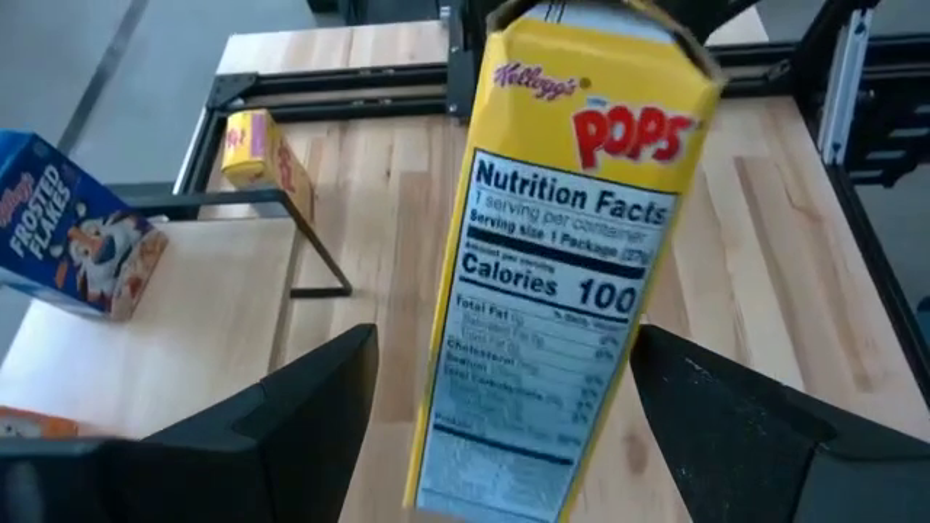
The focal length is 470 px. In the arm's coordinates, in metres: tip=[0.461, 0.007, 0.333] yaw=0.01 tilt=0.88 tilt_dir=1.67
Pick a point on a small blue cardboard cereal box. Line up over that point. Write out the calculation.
Small blue cardboard cereal box: at (82, 247)
Going straight down, the gripper lands at: (511, 347)
Error right in the image ≈ -0.270 m
Error up in the image ≈ 0.120 m
Image right, in the arm's axes = (cos(yaw), sin(yaw)) = (cos(0.01), sin(0.01)) = (1.000, 0.010)
Image up, in the arm's axes = (-sin(yaw), cos(yaw)) = (-0.010, 1.000)
Move = error right · image right + error up · image up = -0.270 · (1.000, 0.010) + 0.120 · (-0.010, 1.000) = (-0.271, 0.117) m
Goal = tip + move = (0.461, 0.007) + (-0.271, 0.117) = (0.190, 0.124) m
Distance to move = √((-0.271)² + 0.117²) = 0.295 m
Lined up to begin with (within 0.02 m)? 0.295 ≥ 0.02, so no
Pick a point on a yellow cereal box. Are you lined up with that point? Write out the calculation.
Yellow cereal box: at (602, 84)
Going straight down, the gripper lands at: (511, 347)
Error right in the image ≈ 0.017 m
Error up in the image ≈ 0.023 m
Image right, in the arm's axes = (cos(yaw), sin(yaw)) = (cos(0.01), sin(0.01)) = (1.000, 0.010)
Image up, in the arm's axes = (-sin(yaw), cos(yaw)) = (-0.010, 1.000)
Move = error right · image right + error up · image up = 0.017 · (1.000, 0.010) + 0.023 · (-0.010, 1.000) = (0.017, 0.023) m
Goal = tip + move = (0.461, 0.007) + (0.017, 0.023) = (0.478, 0.030) m
Distance to move = √(0.017² + 0.023²) = 0.029 m
Lined up (within 0.02 m)? 0.029 ≥ 0.02, so no
